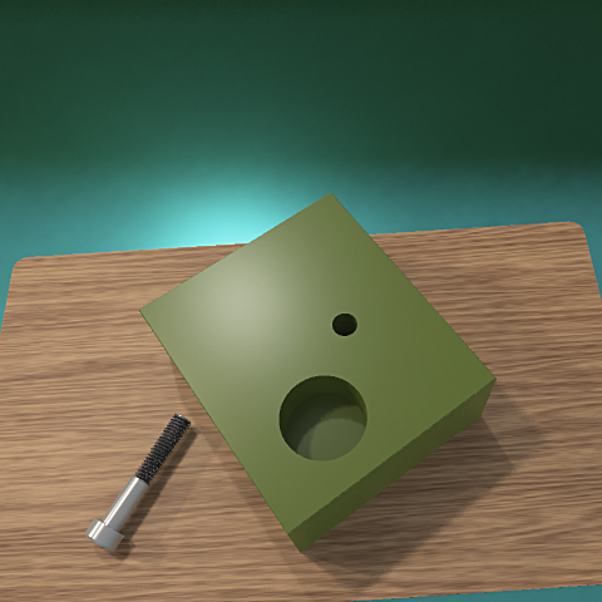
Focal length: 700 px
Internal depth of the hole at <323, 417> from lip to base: 3 cm
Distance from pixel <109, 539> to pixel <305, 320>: 16 cm
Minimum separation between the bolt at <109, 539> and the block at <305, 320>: 1 cm
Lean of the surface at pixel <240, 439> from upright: 90°
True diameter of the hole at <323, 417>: 4 cm
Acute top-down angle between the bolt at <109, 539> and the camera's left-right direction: 59°
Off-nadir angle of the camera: 28°
